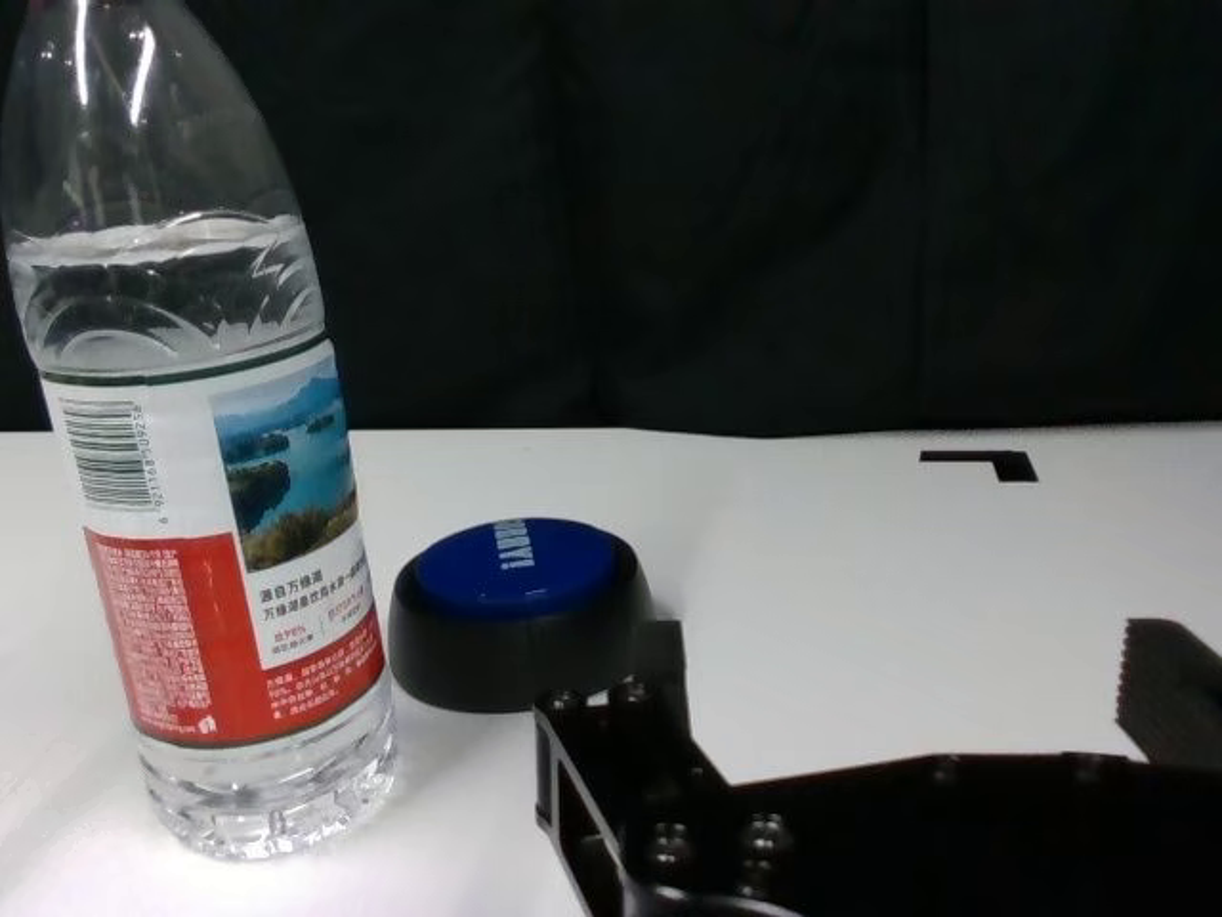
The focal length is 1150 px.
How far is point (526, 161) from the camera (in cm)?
57.6
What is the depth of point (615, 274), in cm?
58.5
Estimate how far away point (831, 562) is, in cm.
43.3
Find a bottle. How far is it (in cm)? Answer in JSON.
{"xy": [167, 297], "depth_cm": 23.7}
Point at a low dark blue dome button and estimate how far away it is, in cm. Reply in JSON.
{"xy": [516, 610], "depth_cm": 34.1}
